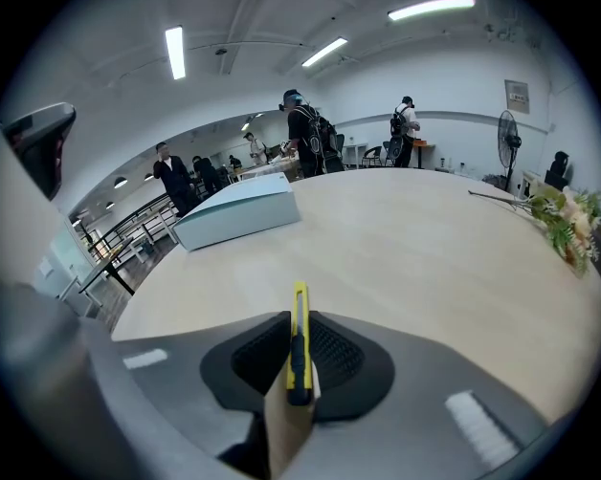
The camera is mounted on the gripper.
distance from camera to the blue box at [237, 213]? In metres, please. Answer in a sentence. I'd say 0.238 m.
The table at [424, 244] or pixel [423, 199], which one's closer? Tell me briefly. Going with the table at [424, 244].
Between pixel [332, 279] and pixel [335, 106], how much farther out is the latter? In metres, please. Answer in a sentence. I'd say 3.382 m.
